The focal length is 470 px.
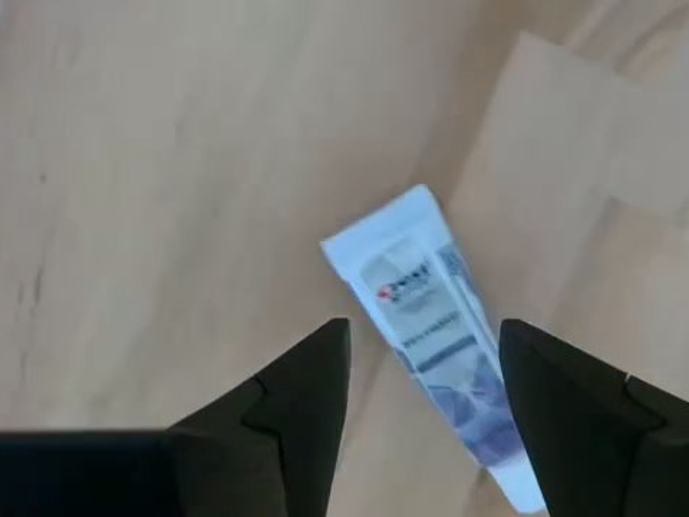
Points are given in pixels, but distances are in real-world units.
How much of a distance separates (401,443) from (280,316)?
2.31 inches

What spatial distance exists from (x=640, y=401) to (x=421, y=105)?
0.336ft

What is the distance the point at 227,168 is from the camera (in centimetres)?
14.1

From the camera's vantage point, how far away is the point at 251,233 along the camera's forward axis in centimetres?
14.4

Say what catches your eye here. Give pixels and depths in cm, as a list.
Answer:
- white tube (434,345): 13.3 cm

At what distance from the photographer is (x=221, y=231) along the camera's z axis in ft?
0.471

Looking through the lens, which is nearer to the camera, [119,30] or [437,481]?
[119,30]

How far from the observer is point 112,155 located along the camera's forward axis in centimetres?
14.1

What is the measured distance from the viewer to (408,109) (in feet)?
0.454

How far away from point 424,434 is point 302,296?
6.2 centimetres

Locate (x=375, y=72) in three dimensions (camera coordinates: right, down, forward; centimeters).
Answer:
(0.9, -5.5, 13.7)

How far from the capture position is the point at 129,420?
15.2 cm

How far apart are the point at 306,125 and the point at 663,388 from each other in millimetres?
149

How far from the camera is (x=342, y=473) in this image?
15.5 cm

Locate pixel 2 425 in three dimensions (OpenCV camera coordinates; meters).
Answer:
(-0.106, 0.052, 0.152)

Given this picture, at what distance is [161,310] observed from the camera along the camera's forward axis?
14.7 centimetres
